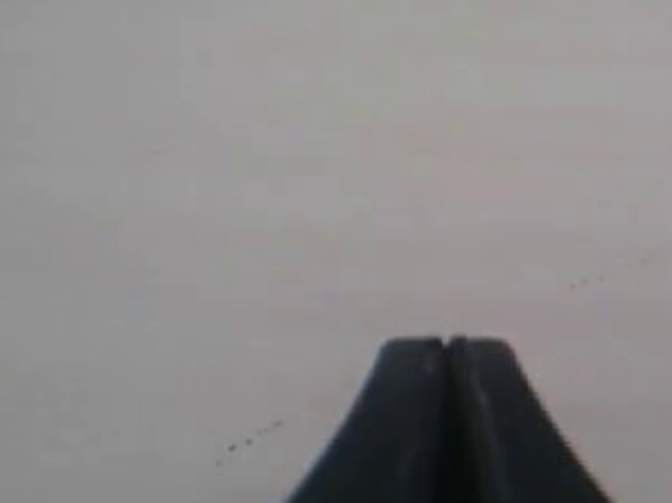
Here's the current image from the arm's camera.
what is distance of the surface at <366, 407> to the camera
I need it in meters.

0.101 meters

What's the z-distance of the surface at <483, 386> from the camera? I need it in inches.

4.1 inches

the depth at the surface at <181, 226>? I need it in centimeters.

42.2 centimeters

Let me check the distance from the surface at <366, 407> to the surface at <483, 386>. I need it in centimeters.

1.2 centimeters

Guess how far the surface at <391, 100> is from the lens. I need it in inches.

18.5 inches

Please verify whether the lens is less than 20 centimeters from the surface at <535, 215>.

no

